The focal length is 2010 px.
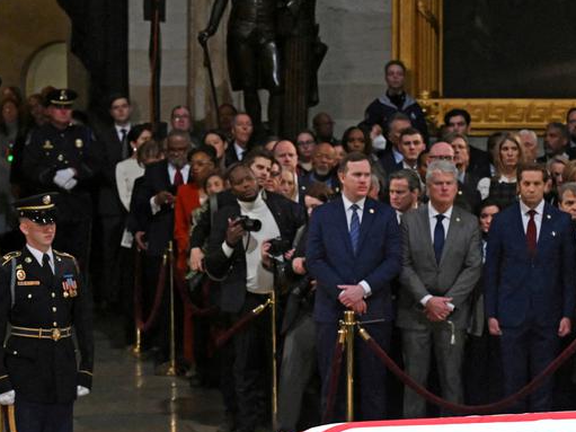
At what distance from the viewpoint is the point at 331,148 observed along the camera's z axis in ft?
46.6

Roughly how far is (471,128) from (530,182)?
24.0 ft

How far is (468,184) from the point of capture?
1432 centimetres

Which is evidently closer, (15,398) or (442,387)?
(15,398)

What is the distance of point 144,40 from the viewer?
754 inches

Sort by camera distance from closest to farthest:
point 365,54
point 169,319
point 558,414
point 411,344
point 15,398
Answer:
point 558,414 → point 15,398 → point 411,344 → point 169,319 → point 365,54

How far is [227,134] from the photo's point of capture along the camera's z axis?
16.0 meters

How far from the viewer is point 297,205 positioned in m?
12.7

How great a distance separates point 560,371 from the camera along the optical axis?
12.0 metres

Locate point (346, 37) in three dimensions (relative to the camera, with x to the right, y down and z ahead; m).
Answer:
(0.56, -1.70, 19.19)

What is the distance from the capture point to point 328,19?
19.2m

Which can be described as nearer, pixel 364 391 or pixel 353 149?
pixel 364 391

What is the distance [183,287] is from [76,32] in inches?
216

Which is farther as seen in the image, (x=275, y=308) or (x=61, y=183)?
(x=61, y=183)

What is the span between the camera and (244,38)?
58.8ft

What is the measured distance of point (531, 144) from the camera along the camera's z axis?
13.3 metres

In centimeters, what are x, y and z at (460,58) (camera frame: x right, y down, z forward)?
(164, -150, 1910)

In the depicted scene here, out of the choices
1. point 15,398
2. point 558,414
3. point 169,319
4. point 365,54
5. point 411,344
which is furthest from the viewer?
point 365,54

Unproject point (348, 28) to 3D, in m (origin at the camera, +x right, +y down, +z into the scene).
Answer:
(0.58, -1.78, 19.21)

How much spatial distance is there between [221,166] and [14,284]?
4.34 m

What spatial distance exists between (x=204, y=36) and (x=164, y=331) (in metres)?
3.87

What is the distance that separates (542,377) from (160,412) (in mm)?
3238

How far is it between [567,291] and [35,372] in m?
3.33
